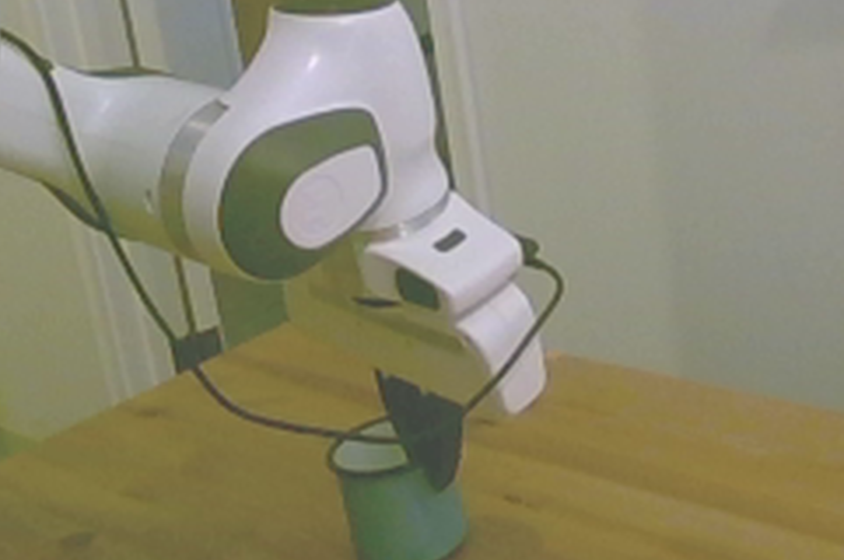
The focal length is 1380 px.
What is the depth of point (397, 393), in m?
0.894
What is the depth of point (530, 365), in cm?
80.9
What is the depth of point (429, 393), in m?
0.868
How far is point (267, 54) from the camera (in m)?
0.736
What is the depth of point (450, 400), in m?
0.882
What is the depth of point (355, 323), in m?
0.876
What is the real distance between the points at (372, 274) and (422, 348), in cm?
6.8
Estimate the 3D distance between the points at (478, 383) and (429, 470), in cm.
12.7
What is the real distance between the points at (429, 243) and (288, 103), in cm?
13.0
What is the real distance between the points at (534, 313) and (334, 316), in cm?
15.2
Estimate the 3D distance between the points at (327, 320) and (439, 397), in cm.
9.1
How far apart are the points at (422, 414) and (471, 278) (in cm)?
15.0
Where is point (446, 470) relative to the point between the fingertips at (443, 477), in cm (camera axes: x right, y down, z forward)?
0.3, -0.8, -1.5
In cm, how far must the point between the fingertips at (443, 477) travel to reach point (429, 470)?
1.9
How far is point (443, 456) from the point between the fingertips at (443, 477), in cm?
3.2
